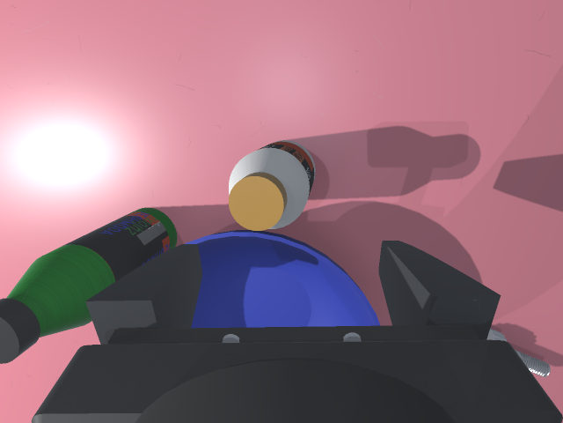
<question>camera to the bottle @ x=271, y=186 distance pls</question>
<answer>0.181 m.</answer>
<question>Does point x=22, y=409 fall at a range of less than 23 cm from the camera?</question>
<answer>No.</answer>
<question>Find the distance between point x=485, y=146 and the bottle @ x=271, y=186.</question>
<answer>0.180 m.</answer>
